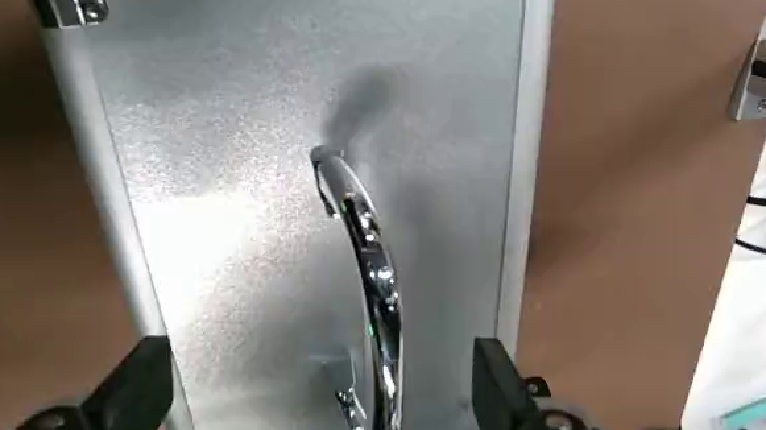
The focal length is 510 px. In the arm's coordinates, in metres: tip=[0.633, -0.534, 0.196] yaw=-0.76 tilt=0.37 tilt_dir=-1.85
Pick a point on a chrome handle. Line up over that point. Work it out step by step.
Chrome handle: at (369, 290)
Going straight down, the gripper lands at: (315, 278)
Offset right in the picture ~ 0.012 m
Offset up in the picture ~ 0.025 m, after correcting for the viewing angle (in raw pixels, the point is below the landing spot)
Picture right, in the arm's axes = (cos(yaw), sin(yaw)) = (cos(-0.76), sin(-0.76)) = (0.725, -0.689)
Picture up, in the arm's axes = (-sin(yaw), cos(yaw)) = (0.689, 0.725)
Move = offset right * picture right + offset up * picture up = 0.012 * (0.725, -0.689) + 0.025 * (0.689, 0.725) = (0.026, 0.010) m
New position = tip + move = (0.633, -0.534) + (0.026, 0.010) = (0.659, -0.524) m
Distance to move = sqrt(0.026**2 + 0.010**2) = 0.028 m
Already lined up (within 0.02 m)? 0.028 >= 0.02, so no
